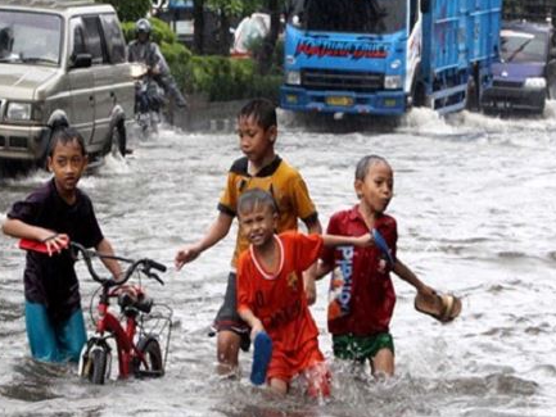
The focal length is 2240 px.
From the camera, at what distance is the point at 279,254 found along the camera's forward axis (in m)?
9.69

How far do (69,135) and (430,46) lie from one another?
2807 cm

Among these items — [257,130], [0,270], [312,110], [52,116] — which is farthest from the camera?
[312,110]

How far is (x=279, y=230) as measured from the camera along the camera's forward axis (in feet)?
33.8

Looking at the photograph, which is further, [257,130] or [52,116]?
[52,116]

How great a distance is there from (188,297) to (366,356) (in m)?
4.55

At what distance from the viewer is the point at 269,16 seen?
52691mm

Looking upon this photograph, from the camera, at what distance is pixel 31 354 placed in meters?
11.0

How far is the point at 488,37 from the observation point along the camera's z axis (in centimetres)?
4524

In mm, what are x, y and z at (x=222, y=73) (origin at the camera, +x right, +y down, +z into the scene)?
(-985, -2404, 40004)

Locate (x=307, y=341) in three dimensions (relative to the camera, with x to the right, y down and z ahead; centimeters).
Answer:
(13, 58, 977)

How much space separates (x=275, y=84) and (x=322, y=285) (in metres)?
28.3

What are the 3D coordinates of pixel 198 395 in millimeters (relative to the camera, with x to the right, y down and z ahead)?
(-379, 892, 10661)

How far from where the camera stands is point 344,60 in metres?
35.8

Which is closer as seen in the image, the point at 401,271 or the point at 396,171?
the point at 401,271

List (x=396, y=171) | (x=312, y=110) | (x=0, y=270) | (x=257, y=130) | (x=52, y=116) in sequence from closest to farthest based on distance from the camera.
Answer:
(x=257, y=130), (x=0, y=270), (x=52, y=116), (x=396, y=171), (x=312, y=110)

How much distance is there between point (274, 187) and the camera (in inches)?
405

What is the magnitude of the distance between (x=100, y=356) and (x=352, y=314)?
1.17 meters

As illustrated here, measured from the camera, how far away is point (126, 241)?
57.7 feet

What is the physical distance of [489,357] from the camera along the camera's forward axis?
12645 millimetres

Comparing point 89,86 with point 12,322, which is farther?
point 89,86

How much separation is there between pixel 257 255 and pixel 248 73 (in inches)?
1271

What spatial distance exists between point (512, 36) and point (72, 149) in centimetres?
3986
